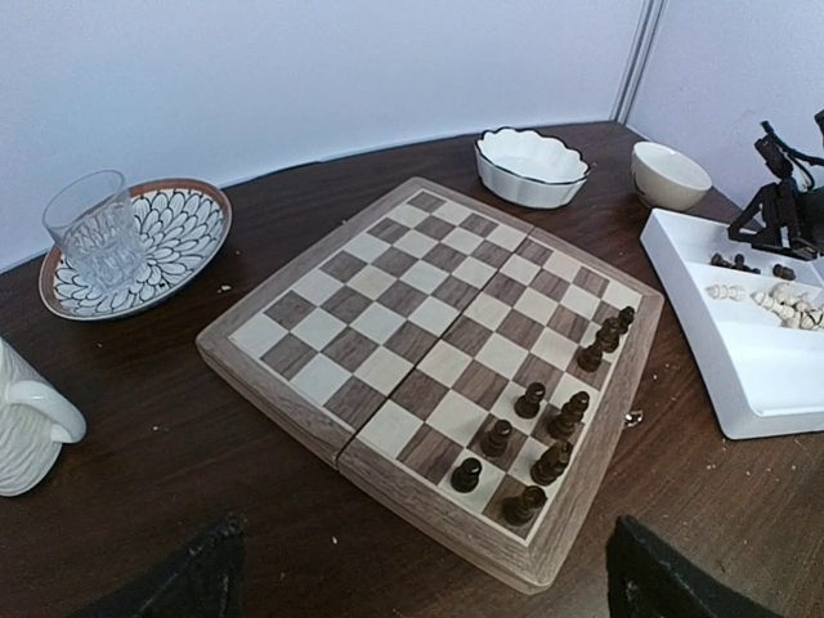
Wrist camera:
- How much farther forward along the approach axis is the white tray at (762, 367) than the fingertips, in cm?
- 23.2 cm
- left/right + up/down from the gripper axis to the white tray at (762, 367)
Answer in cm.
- Right: 33.5 cm / down: 9.5 cm
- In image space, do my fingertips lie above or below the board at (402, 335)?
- Below
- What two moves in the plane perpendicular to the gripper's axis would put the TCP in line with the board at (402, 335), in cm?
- Left: 1.8 cm / down: 4.9 cm
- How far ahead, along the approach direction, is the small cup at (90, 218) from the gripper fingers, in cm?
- 22.1 cm
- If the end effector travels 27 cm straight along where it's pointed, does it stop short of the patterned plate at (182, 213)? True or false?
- True
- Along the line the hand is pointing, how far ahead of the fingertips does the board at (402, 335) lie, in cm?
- 21.3 cm
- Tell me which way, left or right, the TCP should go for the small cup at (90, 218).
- Left
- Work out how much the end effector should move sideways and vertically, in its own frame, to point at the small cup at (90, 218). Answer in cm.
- Left: 27.6 cm / up: 5.0 cm
